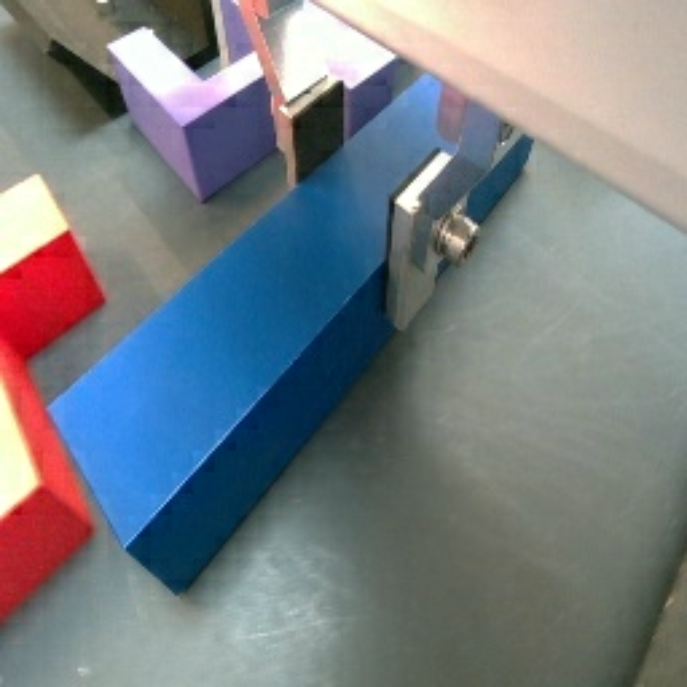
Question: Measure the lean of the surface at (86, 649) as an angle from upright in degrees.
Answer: 90 degrees.

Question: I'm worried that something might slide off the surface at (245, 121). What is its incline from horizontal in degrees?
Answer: 89 degrees.

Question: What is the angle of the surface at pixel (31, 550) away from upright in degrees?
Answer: 1 degree.

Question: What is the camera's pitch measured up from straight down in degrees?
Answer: 35 degrees.

